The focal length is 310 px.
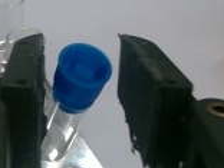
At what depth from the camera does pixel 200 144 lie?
0.240 feet

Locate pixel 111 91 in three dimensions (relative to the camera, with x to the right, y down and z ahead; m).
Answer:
(-0.002, 0.005, 0.257)

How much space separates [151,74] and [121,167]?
5.75 inches

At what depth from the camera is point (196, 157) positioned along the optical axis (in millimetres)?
78

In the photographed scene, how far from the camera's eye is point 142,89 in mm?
91

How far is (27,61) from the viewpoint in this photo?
8.6 cm

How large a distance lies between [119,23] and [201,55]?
82mm

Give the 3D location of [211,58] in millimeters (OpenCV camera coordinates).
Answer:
(92, -25, 317)

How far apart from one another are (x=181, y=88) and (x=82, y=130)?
6.05 inches

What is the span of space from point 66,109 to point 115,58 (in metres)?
0.199

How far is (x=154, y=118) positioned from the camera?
0.084 m

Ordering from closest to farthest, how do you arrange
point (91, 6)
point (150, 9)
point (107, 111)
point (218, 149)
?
point (218, 149) → point (107, 111) → point (91, 6) → point (150, 9)

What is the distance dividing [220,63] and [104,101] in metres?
0.129

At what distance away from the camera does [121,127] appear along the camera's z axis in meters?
0.239

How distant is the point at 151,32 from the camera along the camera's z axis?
0.316 metres

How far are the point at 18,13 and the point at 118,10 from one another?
0.206m

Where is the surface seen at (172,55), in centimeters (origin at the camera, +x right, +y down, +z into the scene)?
(5.5, -2.7, 30.4)

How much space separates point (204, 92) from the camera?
0.938 feet

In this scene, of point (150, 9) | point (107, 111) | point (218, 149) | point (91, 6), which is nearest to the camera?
point (218, 149)

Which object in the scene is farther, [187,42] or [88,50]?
[187,42]

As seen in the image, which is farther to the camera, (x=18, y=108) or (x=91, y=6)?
(x=91, y=6)

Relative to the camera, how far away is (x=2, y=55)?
0.138 m

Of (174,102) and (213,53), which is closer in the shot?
(174,102)
